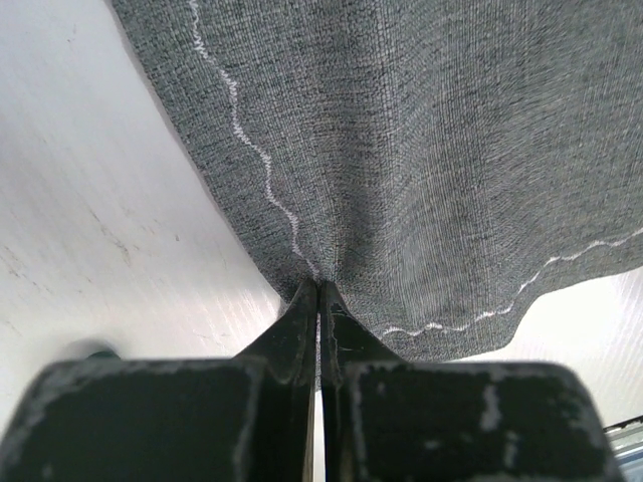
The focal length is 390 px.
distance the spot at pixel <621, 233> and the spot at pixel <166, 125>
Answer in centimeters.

18.3

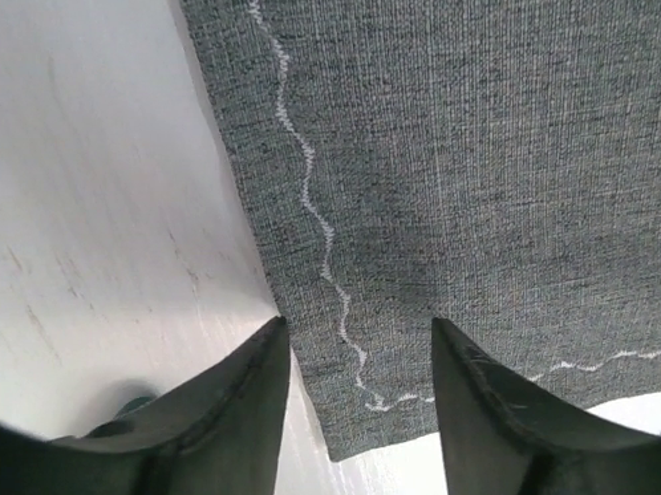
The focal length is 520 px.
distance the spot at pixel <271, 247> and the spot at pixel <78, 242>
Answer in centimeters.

5.2

